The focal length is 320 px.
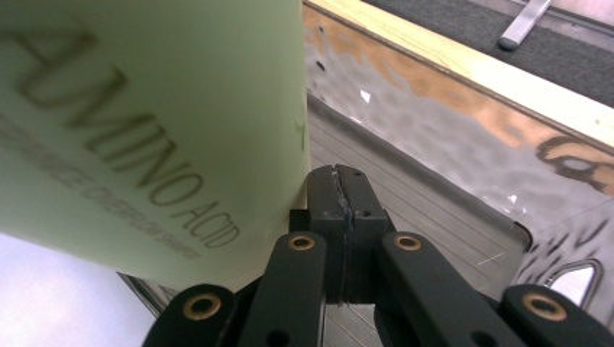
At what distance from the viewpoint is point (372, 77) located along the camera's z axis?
0.178 meters

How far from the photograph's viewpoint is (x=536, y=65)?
3.520 ft

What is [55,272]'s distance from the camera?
0.185 m

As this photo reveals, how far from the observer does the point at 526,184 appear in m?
0.161

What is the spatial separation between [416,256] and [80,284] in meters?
0.198

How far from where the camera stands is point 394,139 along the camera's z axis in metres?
0.209

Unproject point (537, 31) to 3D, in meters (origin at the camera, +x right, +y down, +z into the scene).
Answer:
(0.851, -0.523, 1.148)

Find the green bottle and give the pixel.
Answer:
(145, 109)

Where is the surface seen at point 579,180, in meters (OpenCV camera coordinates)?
(0.123, 0.003, 0.140)

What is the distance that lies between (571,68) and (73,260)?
4.642 feet

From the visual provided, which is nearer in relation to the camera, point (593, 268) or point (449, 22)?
point (593, 268)

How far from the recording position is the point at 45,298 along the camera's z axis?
0.178 meters

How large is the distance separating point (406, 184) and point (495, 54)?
117.3 centimetres

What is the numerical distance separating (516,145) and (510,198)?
0.132 feet

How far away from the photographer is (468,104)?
0.150 m

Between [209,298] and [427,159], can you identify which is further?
[427,159]

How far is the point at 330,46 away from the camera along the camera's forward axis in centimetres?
18.4

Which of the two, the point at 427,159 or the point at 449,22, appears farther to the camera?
the point at 449,22
